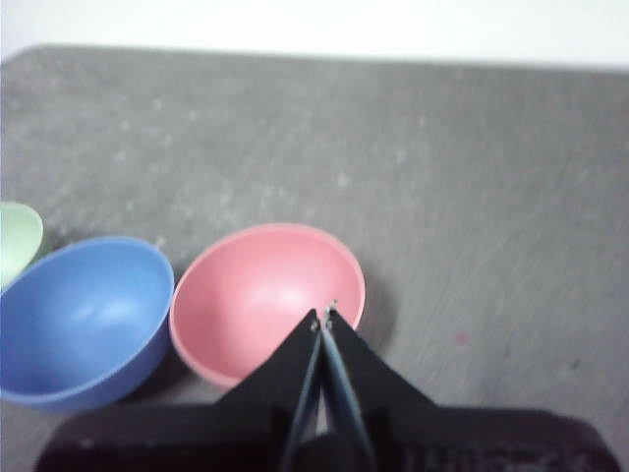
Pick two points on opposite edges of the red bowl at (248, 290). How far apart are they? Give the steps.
True span ≈ 14.9 cm
Opposite edges: (172, 338), (351, 253)
Apparent span = √((351 - 172)² + (338 - 253)²) = 198 px
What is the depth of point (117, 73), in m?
0.786
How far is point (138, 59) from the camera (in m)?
0.821
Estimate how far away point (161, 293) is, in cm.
38.9
